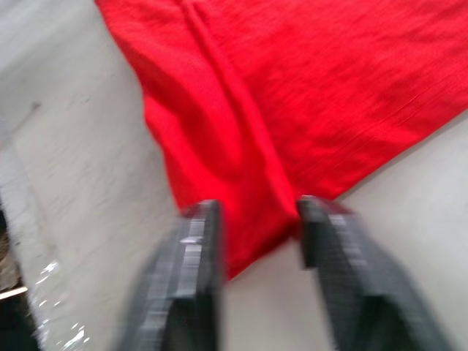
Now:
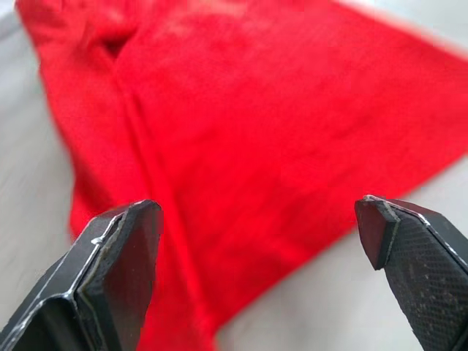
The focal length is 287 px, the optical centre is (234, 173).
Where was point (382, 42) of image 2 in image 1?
out of view
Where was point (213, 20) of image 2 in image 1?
out of view
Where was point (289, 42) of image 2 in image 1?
out of view
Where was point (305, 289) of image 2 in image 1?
[431, 156]
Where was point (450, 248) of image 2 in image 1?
on the gripper
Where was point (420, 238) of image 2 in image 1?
on the gripper
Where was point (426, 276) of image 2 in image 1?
on the gripper
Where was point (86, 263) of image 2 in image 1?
on the gripper
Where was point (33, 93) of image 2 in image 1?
[91, 15]
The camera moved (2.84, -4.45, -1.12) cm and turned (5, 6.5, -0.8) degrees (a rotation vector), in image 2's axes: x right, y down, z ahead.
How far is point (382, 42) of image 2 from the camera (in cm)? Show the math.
Same point in image 1: out of view, so can't triangulate
Estimated depth: about 20.4 cm
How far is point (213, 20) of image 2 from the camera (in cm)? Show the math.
Same point in image 1: out of view, so can't triangulate
Estimated depth: about 26.4 cm
